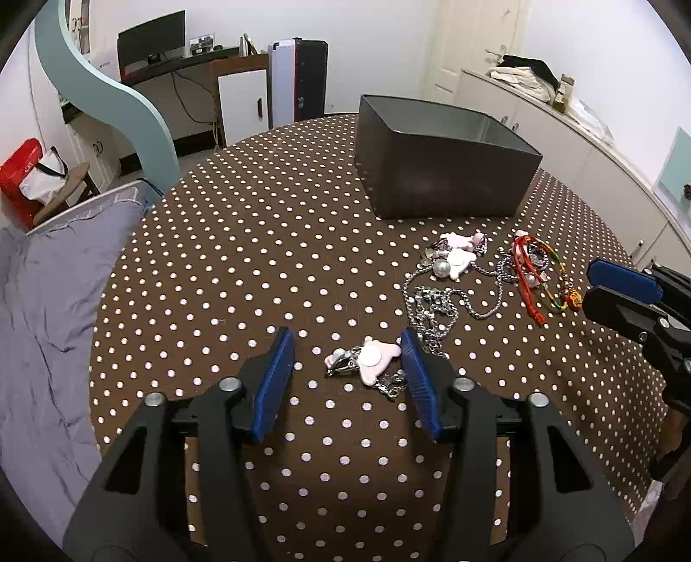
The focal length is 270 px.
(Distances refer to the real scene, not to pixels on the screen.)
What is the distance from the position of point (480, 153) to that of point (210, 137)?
2.09 m

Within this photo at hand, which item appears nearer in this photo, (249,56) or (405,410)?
(405,410)

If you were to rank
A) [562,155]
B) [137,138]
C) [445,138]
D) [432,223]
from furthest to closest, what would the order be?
[562,155], [137,138], [432,223], [445,138]

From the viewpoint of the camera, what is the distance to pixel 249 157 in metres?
0.23

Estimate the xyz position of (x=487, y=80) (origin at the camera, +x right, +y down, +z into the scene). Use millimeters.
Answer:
(624, -831, 850)

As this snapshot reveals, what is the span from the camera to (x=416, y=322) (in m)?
0.13

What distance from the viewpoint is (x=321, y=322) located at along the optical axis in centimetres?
13.0

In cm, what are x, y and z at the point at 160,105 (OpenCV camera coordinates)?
(-136.3, -118.1, 131.6)

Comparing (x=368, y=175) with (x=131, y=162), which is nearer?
(x=368, y=175)

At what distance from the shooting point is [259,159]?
0.754 feet

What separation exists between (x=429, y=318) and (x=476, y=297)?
0.04 metres

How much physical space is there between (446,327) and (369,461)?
77 millimetres

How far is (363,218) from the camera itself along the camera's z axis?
7.19 inches

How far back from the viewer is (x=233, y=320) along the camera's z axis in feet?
0.41

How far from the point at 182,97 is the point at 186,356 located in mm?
2101

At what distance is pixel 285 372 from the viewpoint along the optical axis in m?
0.09

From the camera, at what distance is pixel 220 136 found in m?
1.32

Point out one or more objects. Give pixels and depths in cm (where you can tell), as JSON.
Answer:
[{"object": "little pink charm", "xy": [375, 360], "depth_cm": 11.1}, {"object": "grey bed", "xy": [39, 328]}, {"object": "silver chain", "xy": [440, 303]}, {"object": "grey bin", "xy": [440, 168], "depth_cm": 15.8}]
